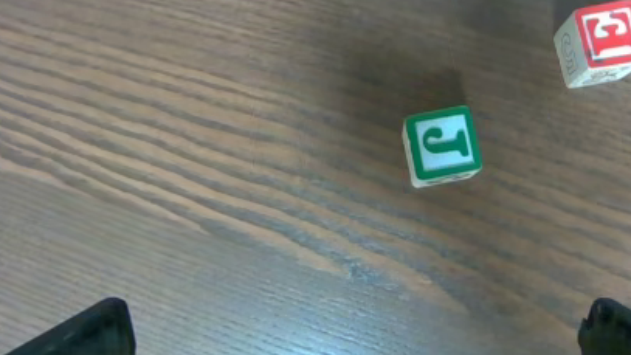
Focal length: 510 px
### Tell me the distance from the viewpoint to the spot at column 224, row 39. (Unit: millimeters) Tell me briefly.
It's about 277 mm away.

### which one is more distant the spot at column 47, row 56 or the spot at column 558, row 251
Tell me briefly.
the spot at column 47, row 56

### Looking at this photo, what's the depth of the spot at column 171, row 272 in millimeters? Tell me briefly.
The depth is 264 mm.

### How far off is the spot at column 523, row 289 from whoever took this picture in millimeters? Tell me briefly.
Its depth is about 240 mm.

